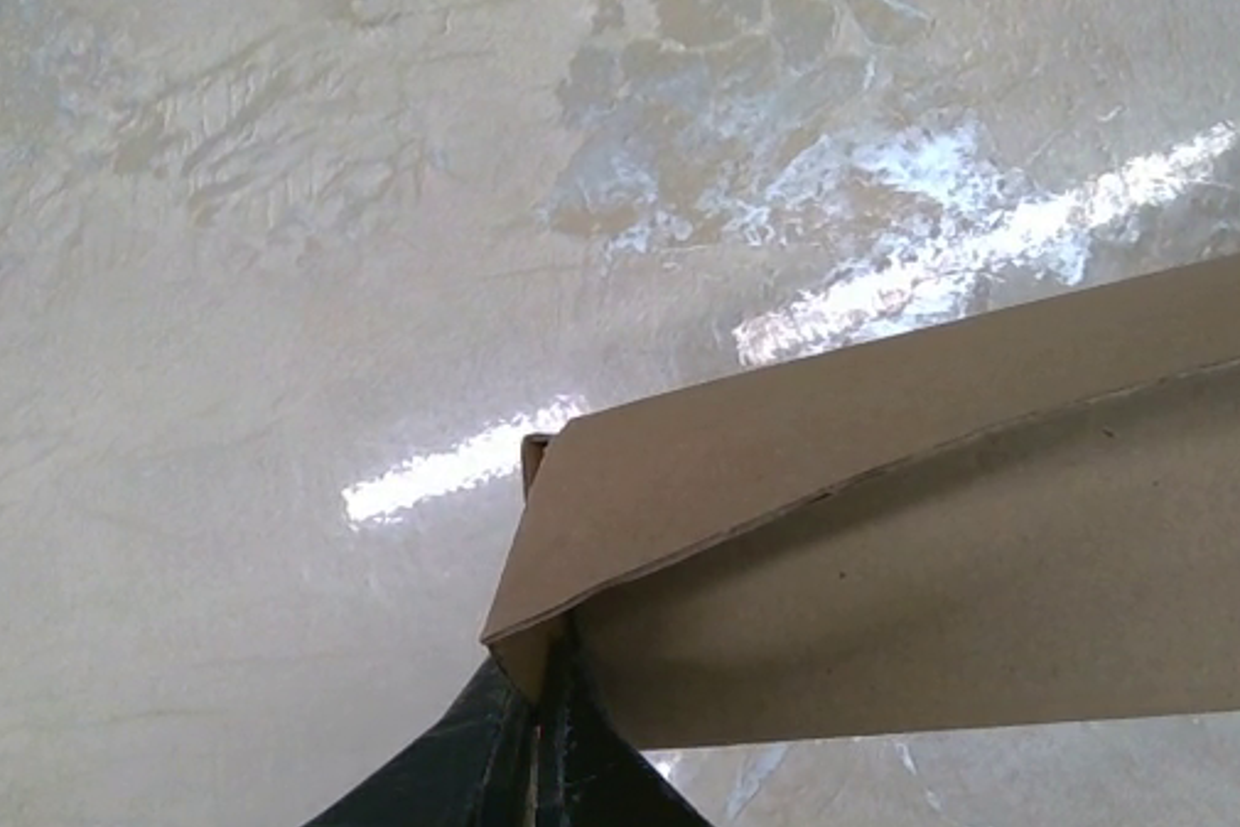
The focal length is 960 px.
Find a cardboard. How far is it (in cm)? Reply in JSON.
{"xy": [1079, 504], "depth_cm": 11.9}
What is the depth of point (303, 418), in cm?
25.6
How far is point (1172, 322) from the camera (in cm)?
11.6
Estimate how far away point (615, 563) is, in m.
0.111
